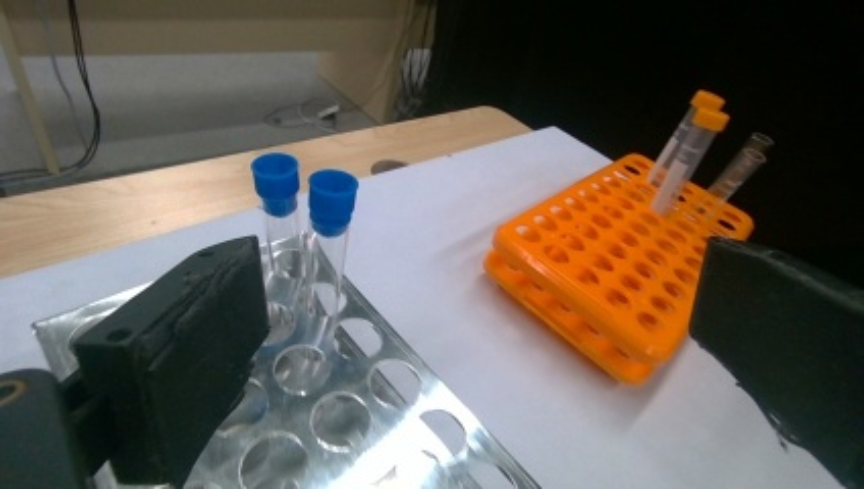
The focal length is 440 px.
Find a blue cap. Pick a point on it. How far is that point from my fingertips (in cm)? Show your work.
Where the fingertips would meet: at (470, 252), depth ~ 11.2 cm
Blue cap: at (335, 184), depth ~ 14.9 cm
Ahead = object depth - fingertip depth = 14.9 - 11.2 = 3.7 cm
Right of the fingertips ~ -4.2 cm
Down from the fingertips ~ -2.2 cm
Distance = sqrt(ahead**2 + right**2 + down**2) = sqrt(3.7**2 + (-4.2)**2 + (-2.2)**2) = 6.0 cm
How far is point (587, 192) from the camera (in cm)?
35.4
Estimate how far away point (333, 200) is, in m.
0.148
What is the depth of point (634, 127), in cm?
109.6
